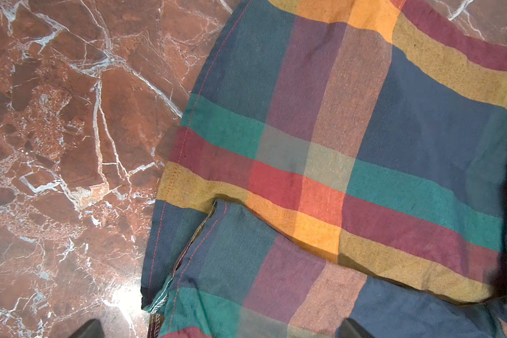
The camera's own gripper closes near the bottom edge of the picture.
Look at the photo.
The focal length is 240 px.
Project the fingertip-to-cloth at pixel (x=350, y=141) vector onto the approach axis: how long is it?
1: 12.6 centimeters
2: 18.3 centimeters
2
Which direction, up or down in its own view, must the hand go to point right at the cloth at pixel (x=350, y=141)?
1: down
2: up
2
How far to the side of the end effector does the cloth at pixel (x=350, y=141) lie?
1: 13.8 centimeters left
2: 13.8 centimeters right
2
